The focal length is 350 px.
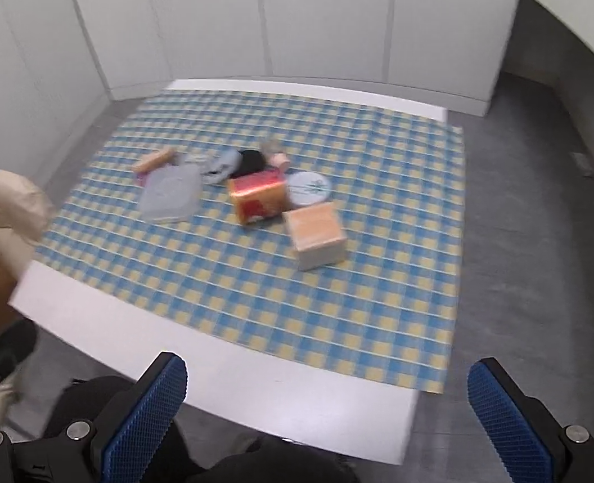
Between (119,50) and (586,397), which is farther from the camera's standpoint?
(119,50)

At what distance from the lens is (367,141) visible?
1.604 ft

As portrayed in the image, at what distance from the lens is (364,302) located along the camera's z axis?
0.347 m

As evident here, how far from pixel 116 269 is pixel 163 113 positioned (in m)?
0.335

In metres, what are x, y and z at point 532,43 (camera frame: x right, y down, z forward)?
(1.215, -1.086, 1.295)

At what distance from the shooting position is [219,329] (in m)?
0.343

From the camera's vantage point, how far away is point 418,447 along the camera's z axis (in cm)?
62.5

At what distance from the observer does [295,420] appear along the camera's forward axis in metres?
0.287

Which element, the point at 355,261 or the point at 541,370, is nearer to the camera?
the point at 355,261

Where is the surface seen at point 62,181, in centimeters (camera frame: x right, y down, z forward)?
(-101.9, -27.0, 123.7)

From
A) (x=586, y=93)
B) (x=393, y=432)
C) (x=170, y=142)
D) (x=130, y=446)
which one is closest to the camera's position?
(x=130, y=446)

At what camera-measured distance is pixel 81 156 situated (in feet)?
4.312

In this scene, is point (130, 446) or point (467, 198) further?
point (467, 198)

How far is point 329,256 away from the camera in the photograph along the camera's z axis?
0.359 metres

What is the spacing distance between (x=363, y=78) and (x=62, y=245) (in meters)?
1.218

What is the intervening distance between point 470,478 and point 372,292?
0.595 meters

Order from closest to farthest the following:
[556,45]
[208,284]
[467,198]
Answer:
1. [208,284]
2. [467,198]
3. [556,45]

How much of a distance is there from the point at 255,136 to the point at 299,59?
928 millimetres

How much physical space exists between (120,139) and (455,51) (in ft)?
3.771

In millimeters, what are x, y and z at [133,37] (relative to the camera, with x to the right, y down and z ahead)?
(-752, -919, 1235)

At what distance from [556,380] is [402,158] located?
71.7cm

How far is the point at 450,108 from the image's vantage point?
1.264 metres

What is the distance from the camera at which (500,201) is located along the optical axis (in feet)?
3.223
